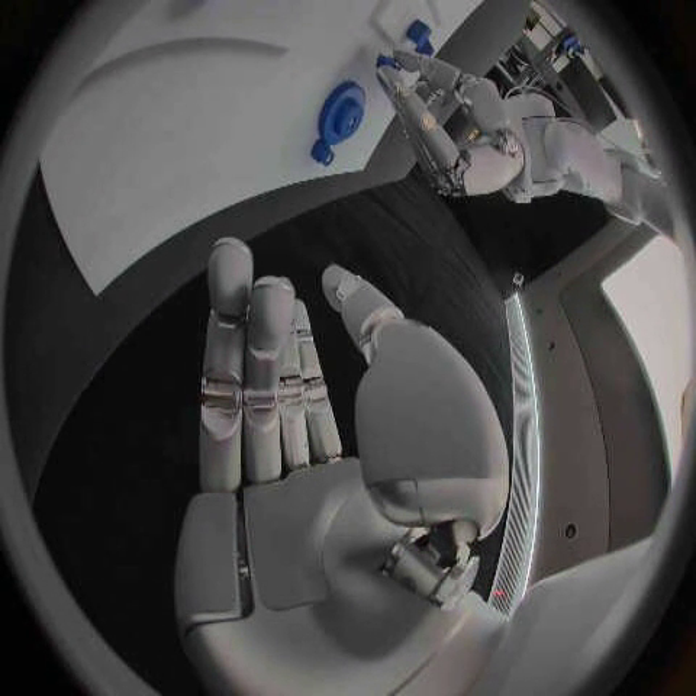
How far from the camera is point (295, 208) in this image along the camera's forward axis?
256 mm

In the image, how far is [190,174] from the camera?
91 mm

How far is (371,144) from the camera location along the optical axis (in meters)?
0.26

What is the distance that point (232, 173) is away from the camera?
121mm

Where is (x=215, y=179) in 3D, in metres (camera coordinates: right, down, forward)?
(-0.098, -0.104, 0.111)

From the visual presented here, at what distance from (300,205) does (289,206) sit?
0.088 ft

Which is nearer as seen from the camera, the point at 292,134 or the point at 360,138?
the point at 292,134

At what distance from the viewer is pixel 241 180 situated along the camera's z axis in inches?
5.29

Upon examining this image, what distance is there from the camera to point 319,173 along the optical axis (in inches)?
8.69

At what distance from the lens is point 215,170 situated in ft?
0.35

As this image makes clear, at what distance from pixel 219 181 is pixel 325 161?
0.12 meters

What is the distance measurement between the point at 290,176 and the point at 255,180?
0.05 metres

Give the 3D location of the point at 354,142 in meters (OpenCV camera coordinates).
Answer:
(0.018, -0.231, 0.219)

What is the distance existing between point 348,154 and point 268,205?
134 mm

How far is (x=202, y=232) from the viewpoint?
0.15 metres

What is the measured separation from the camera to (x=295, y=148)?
6.04 inches

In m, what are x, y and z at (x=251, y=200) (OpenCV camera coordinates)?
(-0.097, -0.126, 0.175)

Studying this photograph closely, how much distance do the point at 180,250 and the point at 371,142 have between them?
0.30 metres

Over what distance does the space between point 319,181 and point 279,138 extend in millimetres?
139
